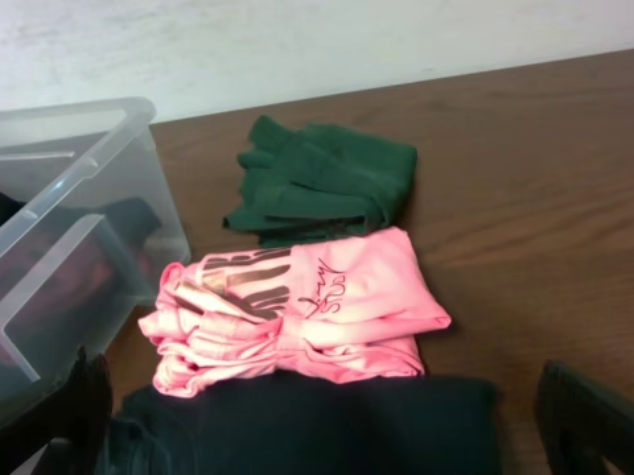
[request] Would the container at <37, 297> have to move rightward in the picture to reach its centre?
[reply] yes
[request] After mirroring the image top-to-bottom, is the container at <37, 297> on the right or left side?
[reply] left
